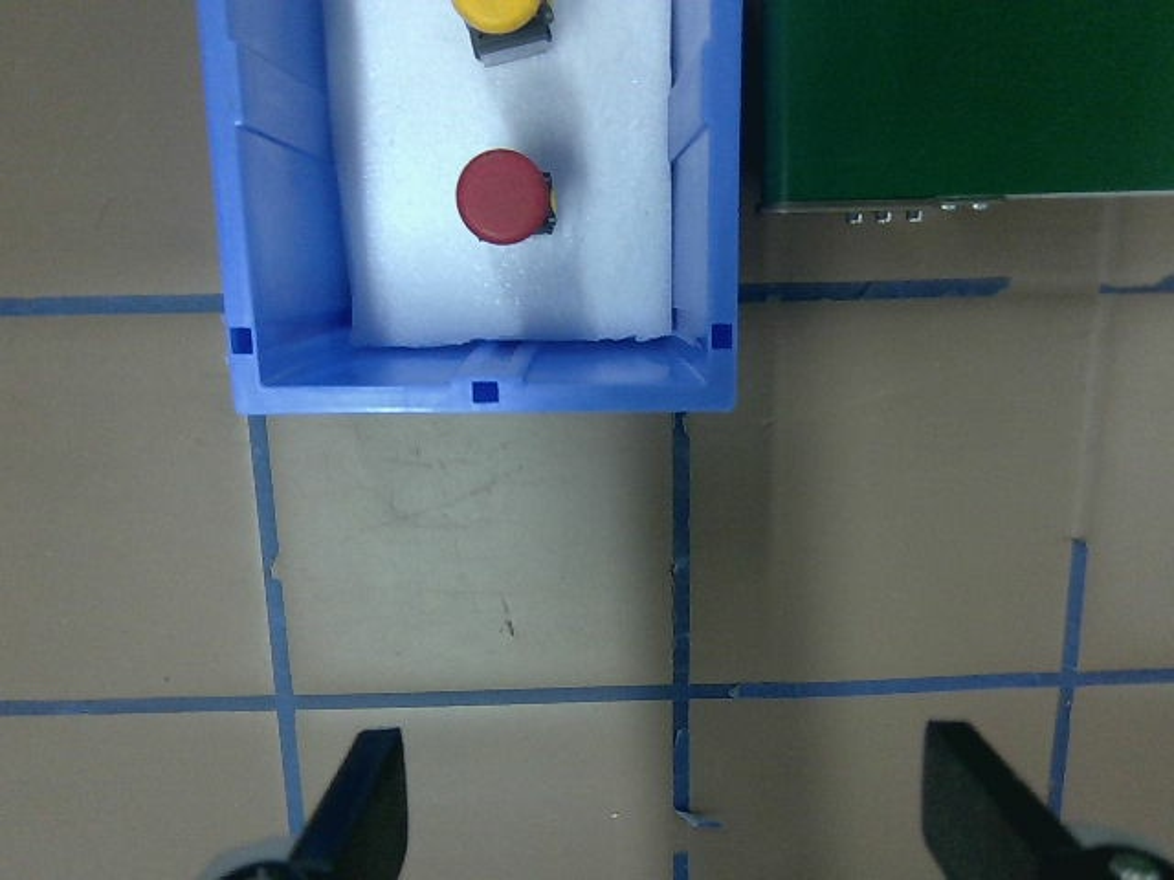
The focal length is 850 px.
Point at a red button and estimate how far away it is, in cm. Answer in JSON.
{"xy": [503, 191], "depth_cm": 35.1}
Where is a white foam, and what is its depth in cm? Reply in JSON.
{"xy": [417, 105], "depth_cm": 41.7}
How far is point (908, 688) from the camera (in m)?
0.523
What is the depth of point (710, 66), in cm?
32.2
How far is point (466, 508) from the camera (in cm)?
49.3
